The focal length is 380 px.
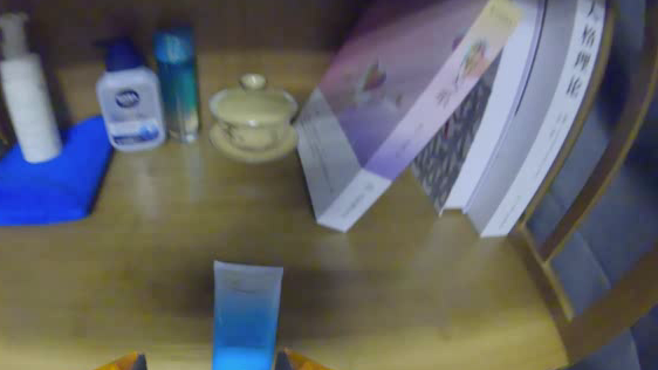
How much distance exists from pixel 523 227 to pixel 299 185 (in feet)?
0.74

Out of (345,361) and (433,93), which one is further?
(433,93)

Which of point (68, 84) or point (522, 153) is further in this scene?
point (68, 84)

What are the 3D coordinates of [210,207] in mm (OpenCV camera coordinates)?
(-100, 22, 309)

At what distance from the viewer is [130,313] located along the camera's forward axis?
0.693 ft

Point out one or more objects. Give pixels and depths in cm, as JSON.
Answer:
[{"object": "slim teal can", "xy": [177, 83], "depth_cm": 33.5}, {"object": "wooden counter", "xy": [69, 286], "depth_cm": 21.5}, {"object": "white pump bottle", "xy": [27, 90], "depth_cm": 26.3}, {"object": "folded blue cloth", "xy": [42, 185], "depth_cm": 26.2}, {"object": "saucer", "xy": [254, 157], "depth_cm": 35.5}]

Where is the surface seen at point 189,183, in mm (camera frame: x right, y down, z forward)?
(-128, -3, 331)

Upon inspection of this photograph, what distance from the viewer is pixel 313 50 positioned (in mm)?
376

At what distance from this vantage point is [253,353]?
187 mm

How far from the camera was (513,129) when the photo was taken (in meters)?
0.28

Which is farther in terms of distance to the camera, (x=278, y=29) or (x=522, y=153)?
(x=278, y=29)

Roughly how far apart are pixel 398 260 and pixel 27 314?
28.6 centimetres

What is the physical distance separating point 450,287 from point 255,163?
0.23 metres

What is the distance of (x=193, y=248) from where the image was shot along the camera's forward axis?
10.57 inches

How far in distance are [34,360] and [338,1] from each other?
43.9 centimetres

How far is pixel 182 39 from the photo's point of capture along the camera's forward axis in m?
0.30

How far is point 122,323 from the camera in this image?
0.20 m

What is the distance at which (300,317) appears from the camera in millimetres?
236
